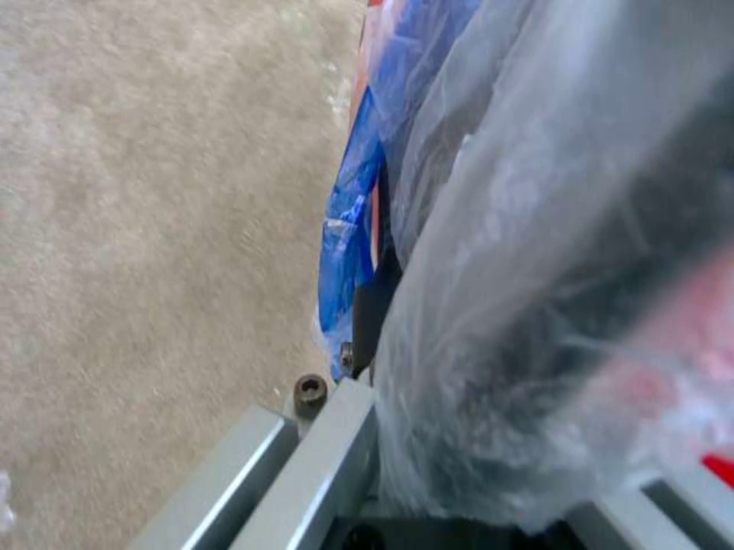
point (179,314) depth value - 40 centimeters.
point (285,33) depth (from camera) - 46 centimeters.
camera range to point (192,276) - 41 centimeters.
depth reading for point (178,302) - 40 centimeters.
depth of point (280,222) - 44 centimeters.
